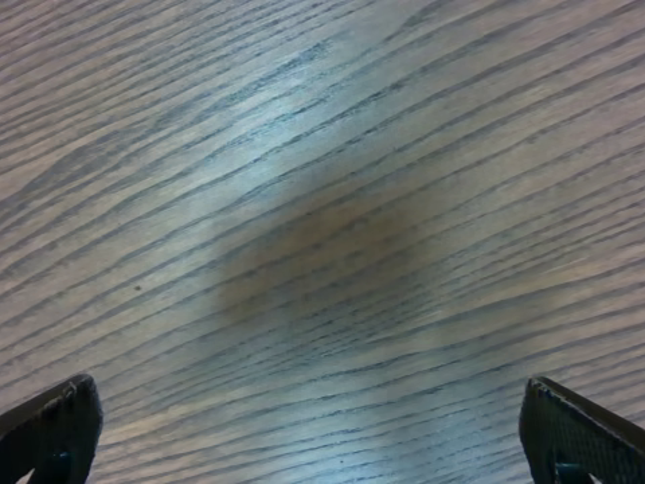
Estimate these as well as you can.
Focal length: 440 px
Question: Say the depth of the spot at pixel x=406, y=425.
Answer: 19.5 centimeters

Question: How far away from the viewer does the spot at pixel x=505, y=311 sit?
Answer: 18.7 centimeters

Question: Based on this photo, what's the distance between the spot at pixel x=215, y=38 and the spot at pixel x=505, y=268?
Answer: 15.1 centimeters

